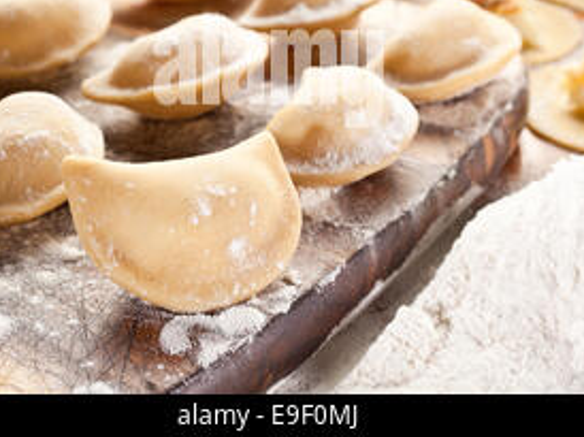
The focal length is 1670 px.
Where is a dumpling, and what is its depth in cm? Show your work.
Pixel: (188, 222)
Endpoints: (73, 220), (301, 224)
Apparent size = √((301 − 73)² + (224 − 220)²) = 228 px
Actual size ≈ 7.3 cm
Distance = focal length × actual size / apparent size = 1670 × 7.3 / 228 = 53.5 cm
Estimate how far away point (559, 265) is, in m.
0.548
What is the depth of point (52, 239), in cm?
56.4
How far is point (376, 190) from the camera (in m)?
0.591
